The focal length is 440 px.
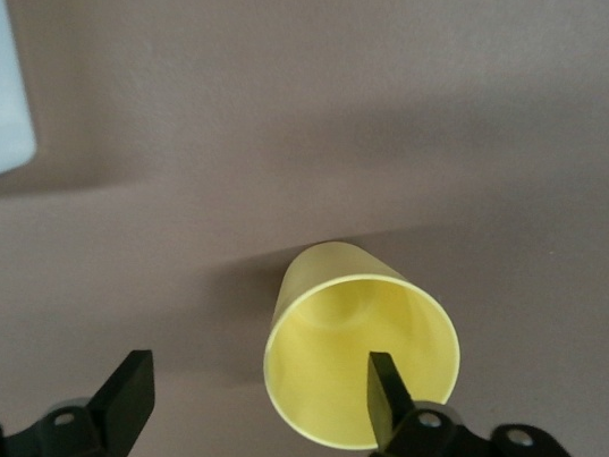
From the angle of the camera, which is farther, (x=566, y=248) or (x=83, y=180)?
(x=566, y=248)

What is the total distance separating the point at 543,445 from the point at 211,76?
200 millimetres

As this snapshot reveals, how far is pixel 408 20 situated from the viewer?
22.1 centimetres

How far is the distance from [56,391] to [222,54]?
215 millimetres

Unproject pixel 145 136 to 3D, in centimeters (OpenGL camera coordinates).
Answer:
(-8.2, 4.8, -22.3)

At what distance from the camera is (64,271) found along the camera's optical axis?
0.775ft

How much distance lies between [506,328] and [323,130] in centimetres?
16.1

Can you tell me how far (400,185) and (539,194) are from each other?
7.9cm

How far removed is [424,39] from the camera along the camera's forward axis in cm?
22.4

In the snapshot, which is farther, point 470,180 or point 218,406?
point 218,406

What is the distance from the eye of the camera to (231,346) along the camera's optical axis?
25.6cm

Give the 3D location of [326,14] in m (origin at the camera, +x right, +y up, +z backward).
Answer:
(0.011, 0.107, -0.217)

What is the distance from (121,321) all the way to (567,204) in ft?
0.856

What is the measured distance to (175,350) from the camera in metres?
0.254

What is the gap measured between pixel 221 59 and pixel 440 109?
11.7 centimetres

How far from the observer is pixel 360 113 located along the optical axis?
23.0 centimetres

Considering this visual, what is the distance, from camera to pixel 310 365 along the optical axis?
218 millimetres

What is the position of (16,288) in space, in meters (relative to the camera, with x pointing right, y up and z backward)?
(-0.160, -0.033, -0.236)

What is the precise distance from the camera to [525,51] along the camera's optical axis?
230mm

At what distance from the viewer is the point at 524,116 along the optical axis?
0.780ft

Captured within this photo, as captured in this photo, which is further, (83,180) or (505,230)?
(505,230)
